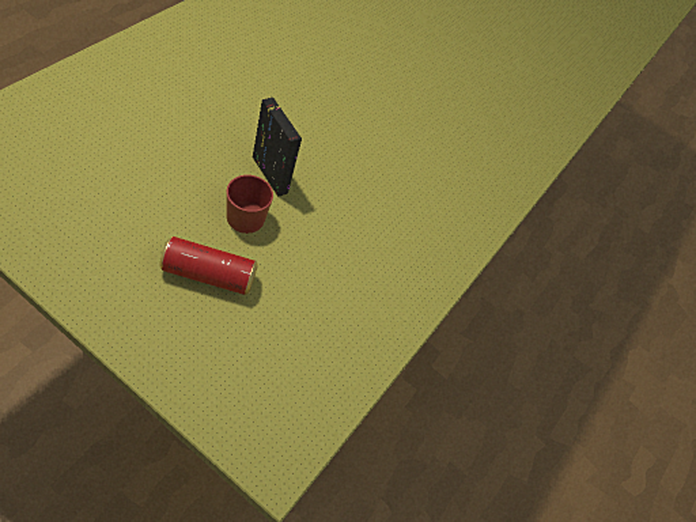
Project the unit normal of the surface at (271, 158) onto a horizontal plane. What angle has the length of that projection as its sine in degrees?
90
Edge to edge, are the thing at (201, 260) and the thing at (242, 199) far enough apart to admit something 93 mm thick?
No
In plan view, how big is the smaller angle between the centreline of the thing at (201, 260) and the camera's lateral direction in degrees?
11
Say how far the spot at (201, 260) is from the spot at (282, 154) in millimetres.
217
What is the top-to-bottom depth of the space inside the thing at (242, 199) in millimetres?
57
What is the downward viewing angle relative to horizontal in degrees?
54
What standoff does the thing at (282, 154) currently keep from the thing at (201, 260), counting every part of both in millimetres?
157
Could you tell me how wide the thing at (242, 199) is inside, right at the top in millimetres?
67
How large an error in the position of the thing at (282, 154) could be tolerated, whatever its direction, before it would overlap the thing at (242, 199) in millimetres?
36
